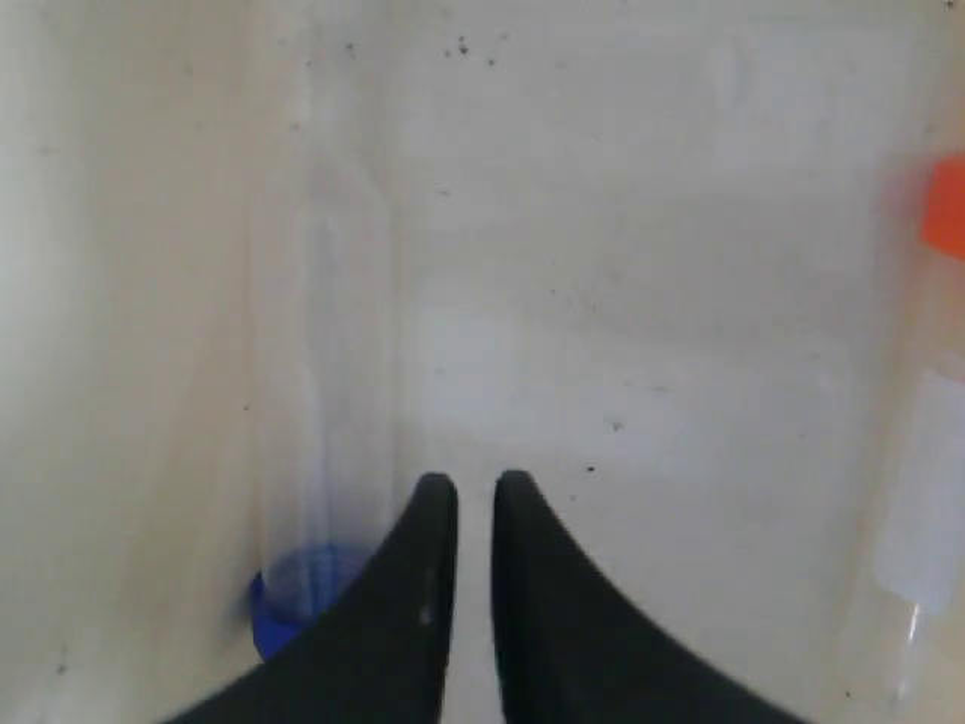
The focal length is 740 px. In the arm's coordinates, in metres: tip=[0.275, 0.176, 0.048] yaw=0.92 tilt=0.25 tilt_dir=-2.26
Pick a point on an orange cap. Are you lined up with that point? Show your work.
Orange cap: pixel (943, 227)
Going straight down, the gripper lands at: (524, 412)
Gap right in the image ≈ 0.068 m
Gap up in the image ≈ 0.047 m
Image right, in the arm's axes = (cos(yaw), sin(yaw)) = (cos(0.92), sin(0.92)) = (0.606, 0.796)
Image up, in the arm's axes = (-sin(yaw), cos(yaw)) = (-0.796, 0.606)
Move = gap right × image right + gap up × image up = 0.068 × (0.606, 0.796) + 0.047 × (-0.796, 0.606) = (0.004, 0.083) m
Goal = tip + move = (0.275, 0.176) + (0.004, 0.083) = (0.279, 0.259) m
Length of the move = √(0.004² + 0.083²) = 0.083 m
Lined up (within 0.02 m)? 0.083 ≥ 0.02, so no
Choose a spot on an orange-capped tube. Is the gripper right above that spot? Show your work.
Orange-capped tube: pixel (902, 640)
Going straight down, the gripper lands at: (524, 412)
Gap right in the image ≈ 0.080 m
Gap up in the image ≈ -0.038 m
Image right, in the arm's axes = (cos(yaw), sin(yaw)) = (cos(0.92), sin(0.92)) = (0.606, 0.796)
Image up, in the arm's axes = (-sin(yaw), cos(yaw)) = (-0.796, 0.606)
Move = gap right × image right + gap up × image up = 0.080 × (0.606, 0.796) + (-0.038) × (-0.796, 0.606) = (0.079, 0.041) m
Goal = tip + move = (0.275, 0.176) + (0.079, 0.041) = (0.354, 0.217) m
Length of the move = √(0.079² + 0.041²) = 0.089 m
Lined up (within 0.02 m)? 0.089 ≥ 0.02, so no
